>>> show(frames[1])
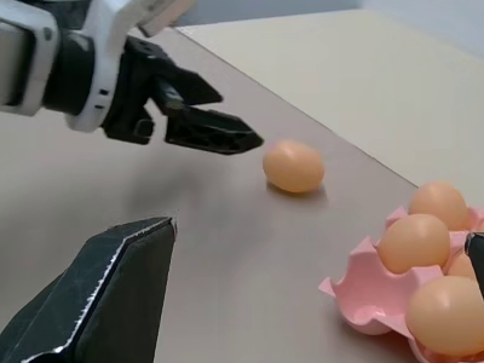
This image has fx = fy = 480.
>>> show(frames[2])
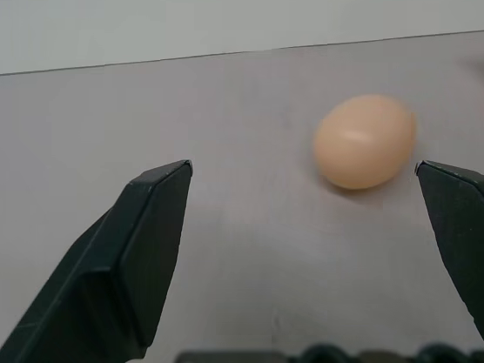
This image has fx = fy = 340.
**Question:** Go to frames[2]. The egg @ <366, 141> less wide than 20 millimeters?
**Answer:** no

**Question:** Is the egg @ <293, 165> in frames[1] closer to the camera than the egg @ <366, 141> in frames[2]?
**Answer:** no

